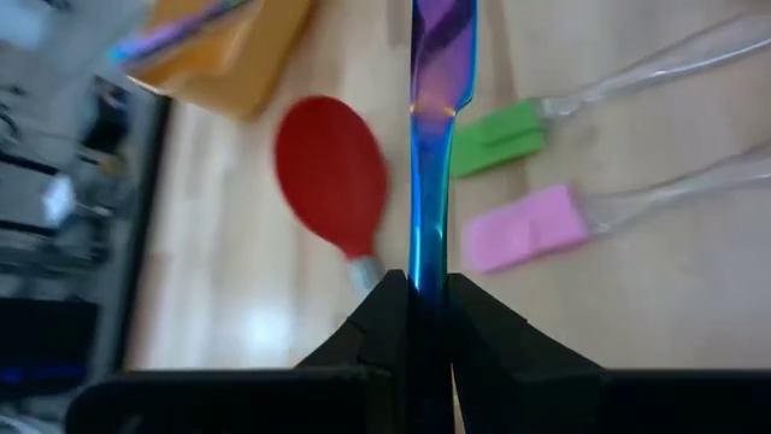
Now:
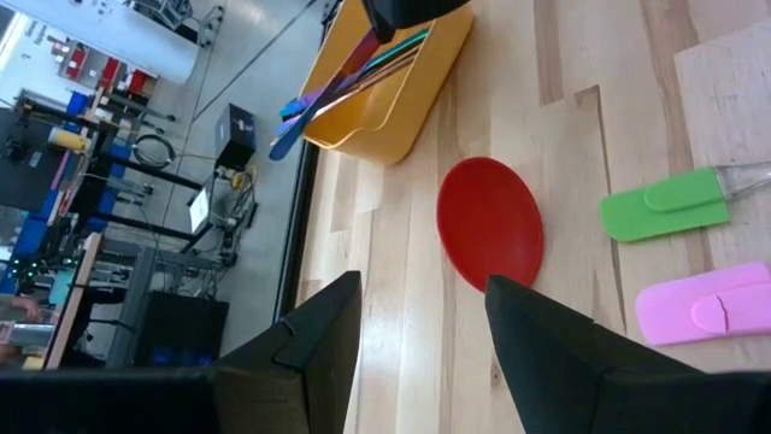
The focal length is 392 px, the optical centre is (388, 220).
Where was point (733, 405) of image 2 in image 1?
on the gripper
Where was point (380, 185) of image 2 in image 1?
[232, 144]
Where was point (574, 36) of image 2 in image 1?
out of view
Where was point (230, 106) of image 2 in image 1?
[96, 79]
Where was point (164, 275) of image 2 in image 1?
[14, 278]
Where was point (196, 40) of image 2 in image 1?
[52, 1]
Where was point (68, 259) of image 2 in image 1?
out of view
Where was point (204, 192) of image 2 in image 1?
[66, 178]
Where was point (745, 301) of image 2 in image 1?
[550, 221]
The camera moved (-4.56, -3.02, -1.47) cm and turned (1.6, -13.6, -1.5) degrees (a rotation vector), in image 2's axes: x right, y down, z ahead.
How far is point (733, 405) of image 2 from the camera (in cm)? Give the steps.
In image 1: it moves with the camera, so can't triangulate
Depth by eye ≈ 3.8 cm
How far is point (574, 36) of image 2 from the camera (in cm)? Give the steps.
In image 1: out of view, so can't triangulate
Depth by eye ≈ 29.9 cm
